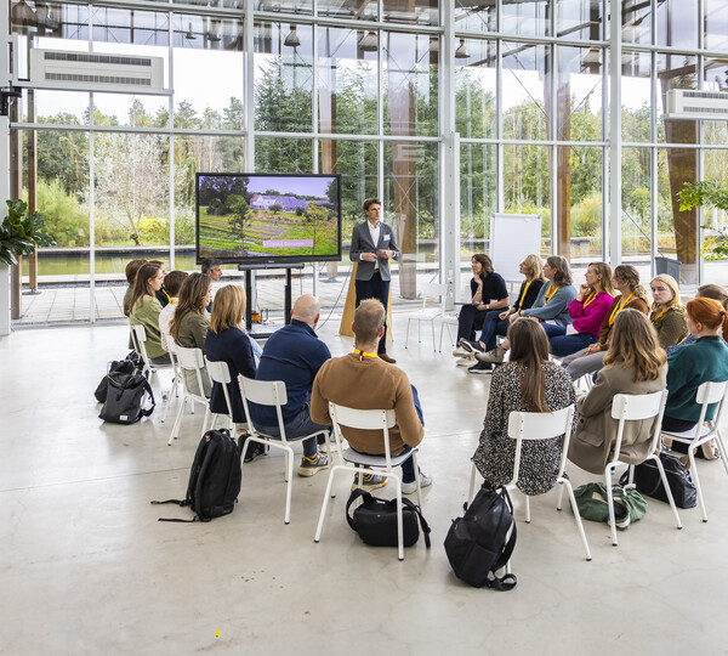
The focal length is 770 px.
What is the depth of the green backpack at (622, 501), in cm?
411.3
